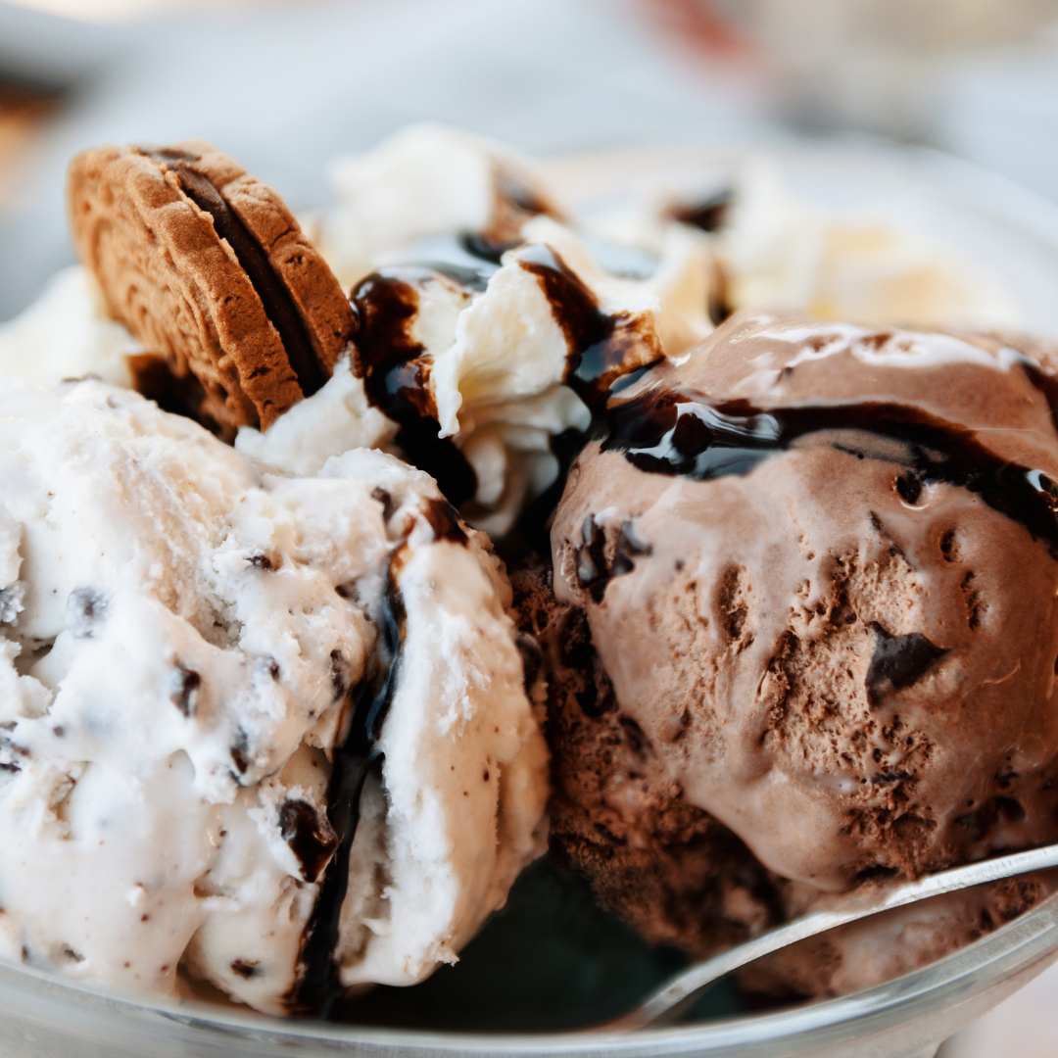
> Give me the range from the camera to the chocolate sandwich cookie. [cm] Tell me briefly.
In this image, the depth of the chocolate sandwich cookie is roughly 16.7 centimeters.
